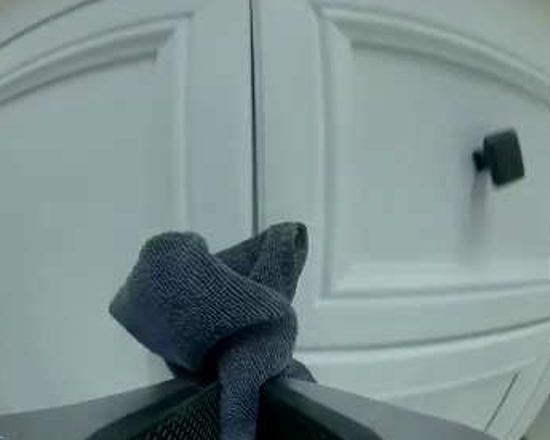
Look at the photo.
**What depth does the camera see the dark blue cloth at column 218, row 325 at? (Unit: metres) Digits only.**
0.080

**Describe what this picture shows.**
A gripper holds a bunched-up dark blue-grey cloth in front of white panelled cabinet doors, one of which has a black knob.

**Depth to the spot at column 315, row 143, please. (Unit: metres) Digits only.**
0.112

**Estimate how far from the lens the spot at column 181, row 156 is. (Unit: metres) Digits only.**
0.111

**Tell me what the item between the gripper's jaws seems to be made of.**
Soft, ribbed fabric

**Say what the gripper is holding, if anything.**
The gripper is holding a crumpled, dark blue-grey cloth.

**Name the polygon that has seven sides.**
A heptagon

